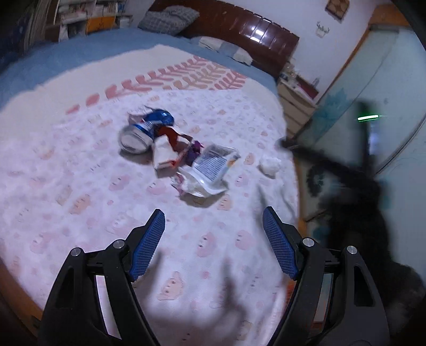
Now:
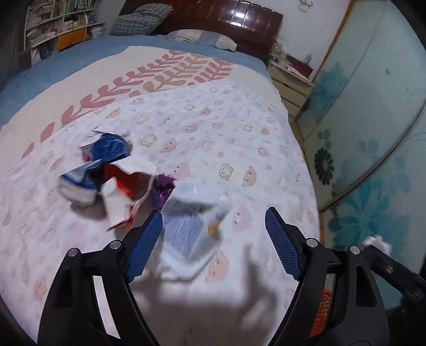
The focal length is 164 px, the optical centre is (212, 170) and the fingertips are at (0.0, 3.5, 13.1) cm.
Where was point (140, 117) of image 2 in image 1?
[174, 106]
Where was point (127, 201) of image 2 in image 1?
[172, 152]
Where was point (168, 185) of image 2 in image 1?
[198, 150]
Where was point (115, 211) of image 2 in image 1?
[163, 156]
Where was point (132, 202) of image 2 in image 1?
[176, 153]
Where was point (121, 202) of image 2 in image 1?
[168, 151]
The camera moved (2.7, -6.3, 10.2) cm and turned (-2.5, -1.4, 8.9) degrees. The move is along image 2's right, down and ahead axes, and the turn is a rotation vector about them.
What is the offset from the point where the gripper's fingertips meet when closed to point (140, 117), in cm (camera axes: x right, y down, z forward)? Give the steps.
Match in image 1: (174, 106)
Lens distortion: too large to triangulate
Depth by eye ≈ 29.0 cm
Right of the camera ≈ -14.2 cm
Down from the camera ≈ -10.6 cm
Offset = (right, down, depth) - fingertips = (-14.2, -10.6, 29.0) - (0.0, 3.5, 13.1) = (-14.2, -14.1, 15.9) cm
Would closing now pinch that exact spot? no
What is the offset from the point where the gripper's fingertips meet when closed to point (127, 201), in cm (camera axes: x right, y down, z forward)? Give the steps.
Match in image 1: (172, 152)
Lens distortion: too large to triangulate
Depth by eye ≈ 14.9 cm
Right of the camera ≈ -8.7 cm
Down from the camera ≈ 3.1 cm
Offset = (right, down, depth) - fingertips = (-8.7, 3.1, 14.9) - (0.0, 3.5, 13.1) = (-8.7, -0.4, 1.8) cm
Would closing now pinch that exact spot? no
